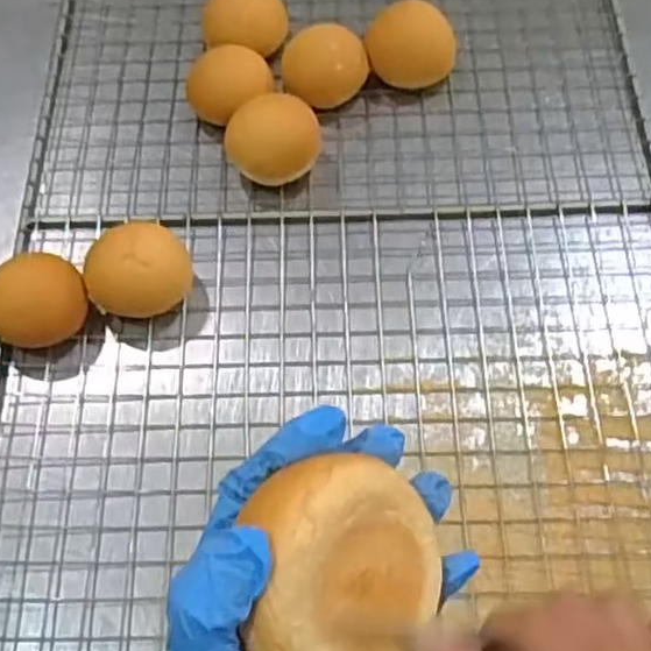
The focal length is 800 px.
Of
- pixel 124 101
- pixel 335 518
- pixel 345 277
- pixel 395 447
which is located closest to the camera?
pixel 335 518

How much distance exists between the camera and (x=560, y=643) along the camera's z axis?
0.246 meters

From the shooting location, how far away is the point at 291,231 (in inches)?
26.56

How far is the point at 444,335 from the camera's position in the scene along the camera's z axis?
0.619m

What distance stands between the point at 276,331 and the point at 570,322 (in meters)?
0.228

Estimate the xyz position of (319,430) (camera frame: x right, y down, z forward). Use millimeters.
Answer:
(-2, 34, 256)

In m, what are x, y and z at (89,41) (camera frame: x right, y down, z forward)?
(-0.226, -0.270, 0.792)

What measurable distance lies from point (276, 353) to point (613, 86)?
0.396 meters

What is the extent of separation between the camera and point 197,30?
793 millimetres

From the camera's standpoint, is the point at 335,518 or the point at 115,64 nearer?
the point at 335,518

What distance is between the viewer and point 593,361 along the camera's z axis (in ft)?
1.988

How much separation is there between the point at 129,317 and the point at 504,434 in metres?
0.301

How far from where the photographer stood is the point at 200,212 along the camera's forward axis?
68.5 cm

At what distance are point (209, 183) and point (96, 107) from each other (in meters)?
0.140

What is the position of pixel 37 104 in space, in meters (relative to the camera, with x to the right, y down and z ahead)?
(-0.265, -0.202, 0.756)

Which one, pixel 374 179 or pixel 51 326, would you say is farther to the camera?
pixel 374 179

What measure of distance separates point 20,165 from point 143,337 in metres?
0.207

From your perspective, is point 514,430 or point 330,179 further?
point 330,179

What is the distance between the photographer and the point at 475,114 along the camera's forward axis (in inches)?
28.89

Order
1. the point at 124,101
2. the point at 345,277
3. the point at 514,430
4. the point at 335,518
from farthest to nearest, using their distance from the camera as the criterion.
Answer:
the point at 124,101 → the point at 345,277 → the point at 514,430 → the point at 335,518

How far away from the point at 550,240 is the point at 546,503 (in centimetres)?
22.5

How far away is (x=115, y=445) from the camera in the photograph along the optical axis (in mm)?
582

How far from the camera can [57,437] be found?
1.919 feet
